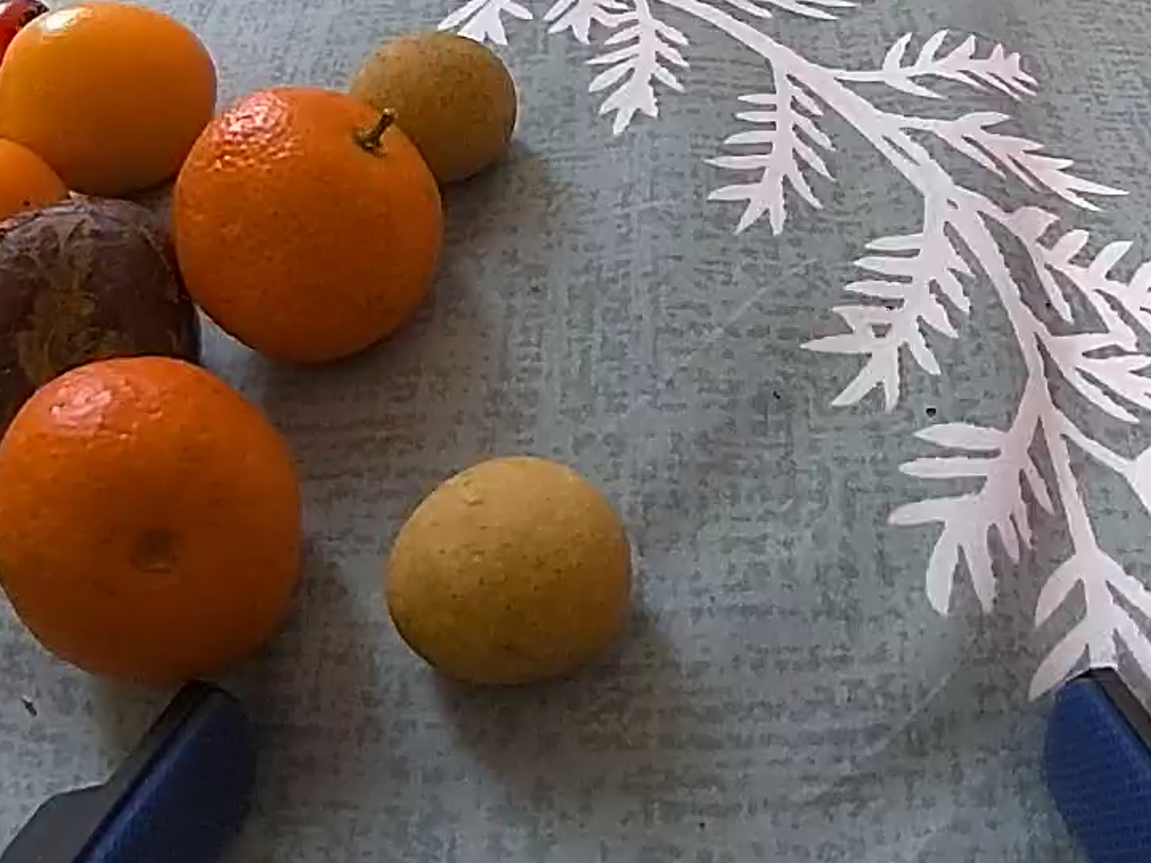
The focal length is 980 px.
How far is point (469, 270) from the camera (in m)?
0.153
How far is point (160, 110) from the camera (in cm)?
15.6
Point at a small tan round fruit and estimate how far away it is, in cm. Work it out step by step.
Pixel: (509, 568)
Opposite edges: (388, 570), (630, 570)
Size in the image = 630 - 388 = 242 px
Actual size ≈ 2.7 cm
Distance from the camera = focal length * actual size / size in the image = 980 * 2.7 / 242 = 10.9 cm
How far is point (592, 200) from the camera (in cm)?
16.1
